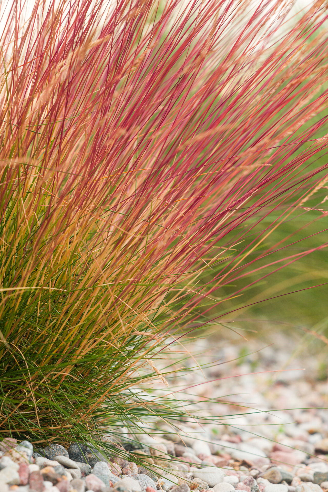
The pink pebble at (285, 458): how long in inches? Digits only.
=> 1.5
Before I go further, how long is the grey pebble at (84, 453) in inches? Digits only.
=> 1.4
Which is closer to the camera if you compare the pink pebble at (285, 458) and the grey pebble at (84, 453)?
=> grey pebble
